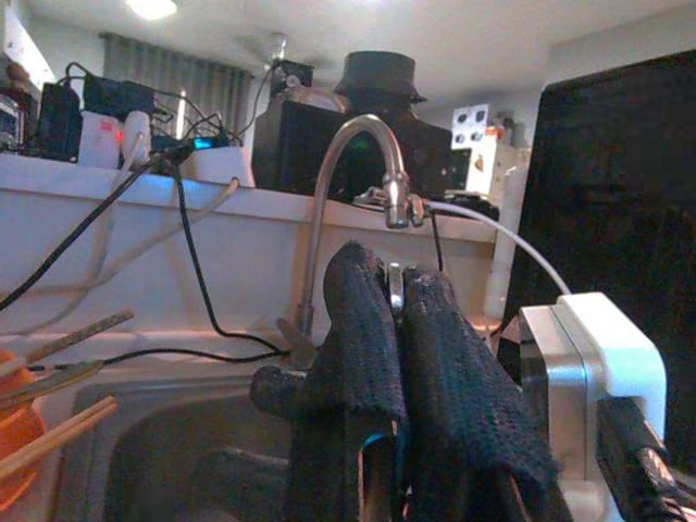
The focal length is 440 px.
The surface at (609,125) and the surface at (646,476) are 52.4 cm apart.
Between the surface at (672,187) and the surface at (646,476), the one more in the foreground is the surface at (646,476).
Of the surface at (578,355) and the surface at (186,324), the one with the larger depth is the surface at (186,324).
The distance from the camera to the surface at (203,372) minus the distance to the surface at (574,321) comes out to 39.5 cm.
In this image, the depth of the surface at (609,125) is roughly 51.0 cm.
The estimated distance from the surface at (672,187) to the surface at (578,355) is 45.1 cm.
